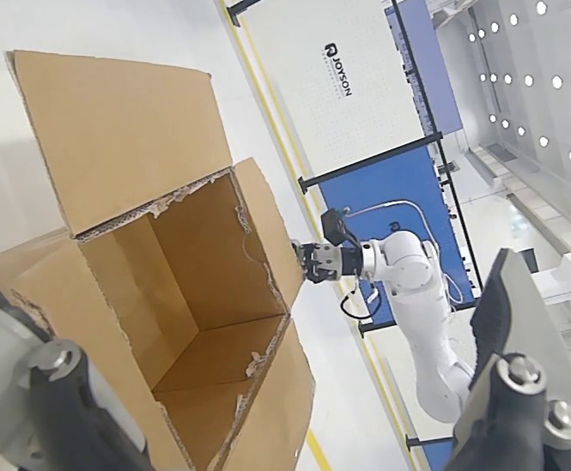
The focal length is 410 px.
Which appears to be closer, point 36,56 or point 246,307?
point 36,56

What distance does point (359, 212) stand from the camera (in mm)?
3220

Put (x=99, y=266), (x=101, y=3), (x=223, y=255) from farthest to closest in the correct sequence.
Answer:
1. (x=101, y=3)
2. (x=223, y=255)
3. (x=99, y=266)

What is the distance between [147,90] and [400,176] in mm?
2849

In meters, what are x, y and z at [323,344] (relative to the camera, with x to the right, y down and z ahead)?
(0.269, 0.776, 2.918)

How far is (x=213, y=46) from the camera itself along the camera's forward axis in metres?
2.533

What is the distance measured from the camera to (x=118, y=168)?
318mm

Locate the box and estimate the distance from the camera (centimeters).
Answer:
(187,260), 60.6 centimeters

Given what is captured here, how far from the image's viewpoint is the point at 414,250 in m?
0.772

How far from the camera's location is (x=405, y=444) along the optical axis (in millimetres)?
3953

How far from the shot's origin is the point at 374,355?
3.798 meters

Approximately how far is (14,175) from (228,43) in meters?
2.639

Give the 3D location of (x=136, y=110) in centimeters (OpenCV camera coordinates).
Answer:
(-12.5, -10.5, 34.8)

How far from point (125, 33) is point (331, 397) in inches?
95.05

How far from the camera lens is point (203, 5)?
2.565 m

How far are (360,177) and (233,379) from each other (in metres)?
2.766

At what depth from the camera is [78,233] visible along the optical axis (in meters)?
0.273

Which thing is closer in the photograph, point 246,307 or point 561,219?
point 246,307
